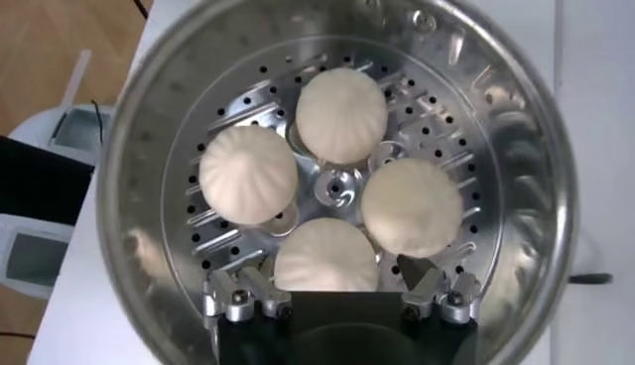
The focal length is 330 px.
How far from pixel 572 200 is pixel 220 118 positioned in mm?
262

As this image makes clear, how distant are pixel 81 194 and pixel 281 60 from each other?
2.767 ft

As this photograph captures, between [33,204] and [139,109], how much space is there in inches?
31.29

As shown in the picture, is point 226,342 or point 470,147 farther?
point 470,147

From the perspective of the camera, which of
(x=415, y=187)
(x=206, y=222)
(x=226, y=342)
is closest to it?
(x=226, y=342)

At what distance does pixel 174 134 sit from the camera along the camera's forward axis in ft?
0.866

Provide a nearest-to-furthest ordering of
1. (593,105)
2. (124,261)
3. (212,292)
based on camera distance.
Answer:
(212,292), (124,261), (593,105)

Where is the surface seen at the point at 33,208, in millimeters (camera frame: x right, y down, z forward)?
(-687, 54, 778)

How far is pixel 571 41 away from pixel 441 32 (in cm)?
35.3

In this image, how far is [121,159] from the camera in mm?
205

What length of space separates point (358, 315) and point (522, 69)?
0.196 meters

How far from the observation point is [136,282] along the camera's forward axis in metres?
0.191

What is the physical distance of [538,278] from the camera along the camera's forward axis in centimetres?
19.6

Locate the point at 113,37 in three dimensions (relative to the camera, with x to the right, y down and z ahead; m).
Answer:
(-0.850, -0.610, 1.334)

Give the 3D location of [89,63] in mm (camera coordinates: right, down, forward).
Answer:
(-927, -490, 1305)

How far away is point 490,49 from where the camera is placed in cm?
22.9

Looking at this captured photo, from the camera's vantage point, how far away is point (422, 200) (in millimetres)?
226

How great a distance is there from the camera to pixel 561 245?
196mm

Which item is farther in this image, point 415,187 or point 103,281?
point 103,281

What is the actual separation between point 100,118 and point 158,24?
0.706 meters

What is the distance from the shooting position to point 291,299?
149 millimetres

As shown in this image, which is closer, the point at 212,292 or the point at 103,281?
the point at 212,292

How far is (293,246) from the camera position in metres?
0.229
